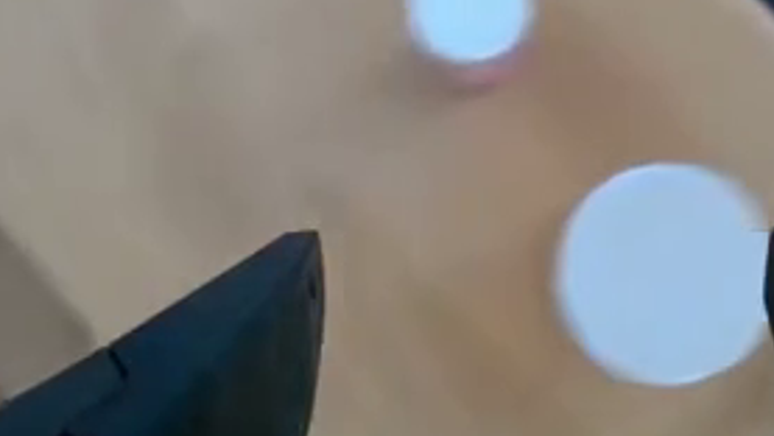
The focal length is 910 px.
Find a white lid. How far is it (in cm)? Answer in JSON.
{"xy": [663, 238], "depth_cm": 18.9}
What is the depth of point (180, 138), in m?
0.259
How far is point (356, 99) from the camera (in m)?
0.259
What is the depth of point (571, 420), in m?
0.249
